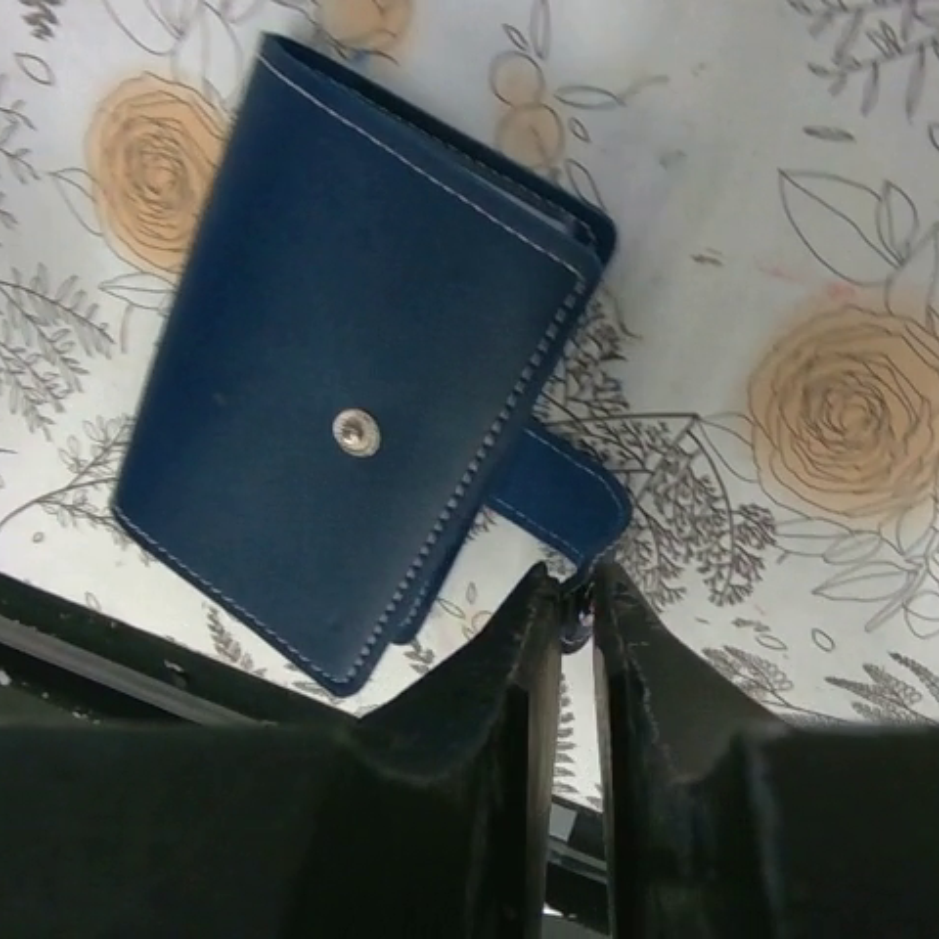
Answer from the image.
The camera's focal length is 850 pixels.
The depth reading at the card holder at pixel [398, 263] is 14.6 cm.
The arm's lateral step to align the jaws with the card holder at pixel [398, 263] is 3.1 cm to the left.
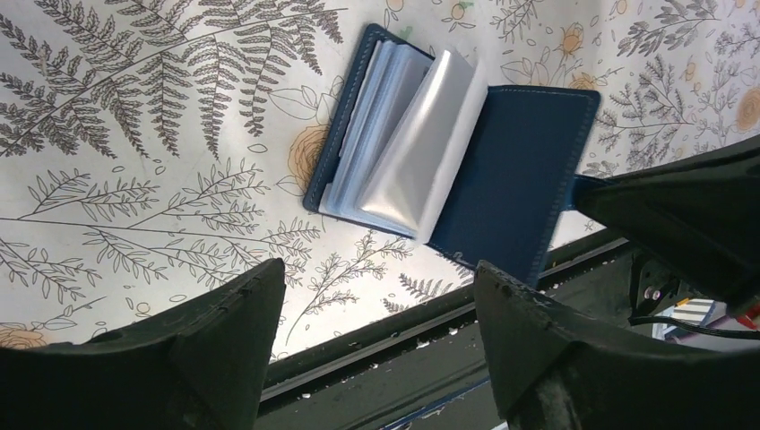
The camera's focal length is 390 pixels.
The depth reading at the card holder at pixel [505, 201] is 19.9 cm.
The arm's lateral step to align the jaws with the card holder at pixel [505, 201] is 6.6 cm to the right.
